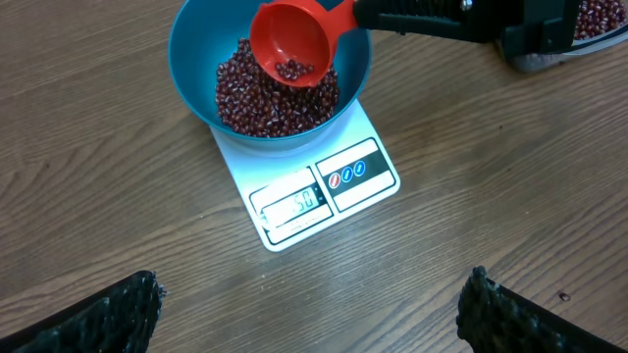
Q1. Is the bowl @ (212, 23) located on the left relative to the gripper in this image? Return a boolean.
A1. True

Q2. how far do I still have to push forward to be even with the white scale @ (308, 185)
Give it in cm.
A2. Roughly 21.1 cm ahead of the tips.

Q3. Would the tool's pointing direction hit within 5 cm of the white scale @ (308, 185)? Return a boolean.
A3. False

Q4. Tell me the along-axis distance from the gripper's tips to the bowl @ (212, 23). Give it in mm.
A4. Something like 258 mm.

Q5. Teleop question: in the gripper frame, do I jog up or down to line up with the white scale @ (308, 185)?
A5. It's down.

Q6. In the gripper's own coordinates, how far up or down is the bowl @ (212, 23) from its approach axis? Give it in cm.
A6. You'd move 7.1 cm up.

